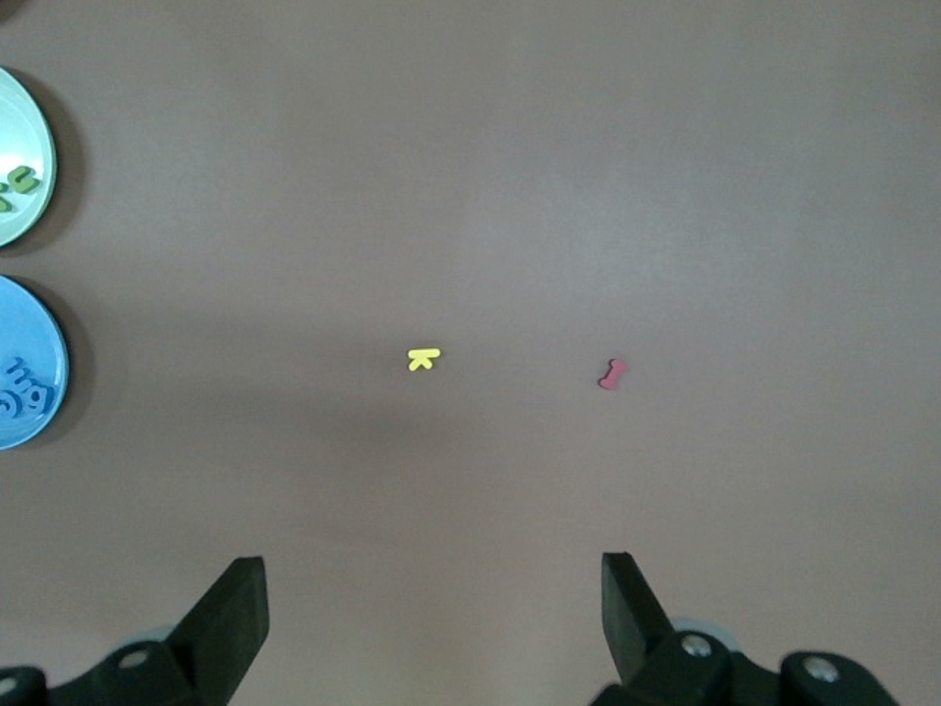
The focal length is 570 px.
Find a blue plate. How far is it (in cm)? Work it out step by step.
Position in the image: (34, 356)
Edges: (34, 297), (34, 436)
Apparent span = 436 - 297 = 139 px
Physical span ~ 15.0 cm
Depth = focal length * physical span / apparent span = 570 * 15.0 / 139 = 61.5 cm
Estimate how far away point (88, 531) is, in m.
0.654
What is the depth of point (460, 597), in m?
0.642
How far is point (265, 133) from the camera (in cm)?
58.6
